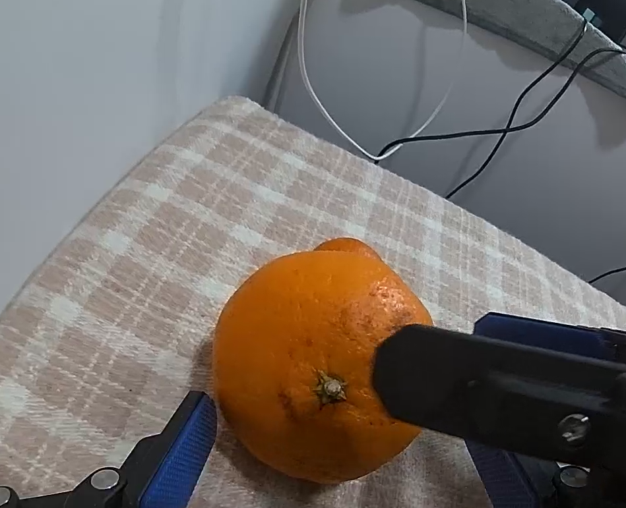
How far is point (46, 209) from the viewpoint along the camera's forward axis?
0.14 meters

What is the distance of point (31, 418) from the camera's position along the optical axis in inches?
4.01

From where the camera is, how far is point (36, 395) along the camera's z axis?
10.8 cm

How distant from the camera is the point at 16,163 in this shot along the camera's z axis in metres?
0.11

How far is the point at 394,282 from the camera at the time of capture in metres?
0.12

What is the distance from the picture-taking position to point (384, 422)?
3.93 inches

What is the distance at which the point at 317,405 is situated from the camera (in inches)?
3.88

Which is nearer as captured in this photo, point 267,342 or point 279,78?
point 267,342

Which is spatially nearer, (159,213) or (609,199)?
(159,213)

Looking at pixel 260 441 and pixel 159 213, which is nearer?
pixel 260 441

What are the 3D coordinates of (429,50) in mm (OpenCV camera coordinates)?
(114, -211, 366)

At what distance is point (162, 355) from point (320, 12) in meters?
0.37

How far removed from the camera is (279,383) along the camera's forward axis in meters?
0.10

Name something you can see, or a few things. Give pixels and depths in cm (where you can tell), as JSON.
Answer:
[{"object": "checked pink-and-white cloth", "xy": [97, 313], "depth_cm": 13.9}, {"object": "grey towel", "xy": [533, 4], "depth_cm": 29.7}, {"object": "white wall", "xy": [18, 50]}, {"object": "large orange", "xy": [312, 360], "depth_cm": 10.1}]

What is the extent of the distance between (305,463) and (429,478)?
67mm

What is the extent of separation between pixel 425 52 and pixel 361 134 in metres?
0.12

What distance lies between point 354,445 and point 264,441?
1.00 inches

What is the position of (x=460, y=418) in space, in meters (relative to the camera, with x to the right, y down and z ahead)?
(0.025, 0.028, 0.062)
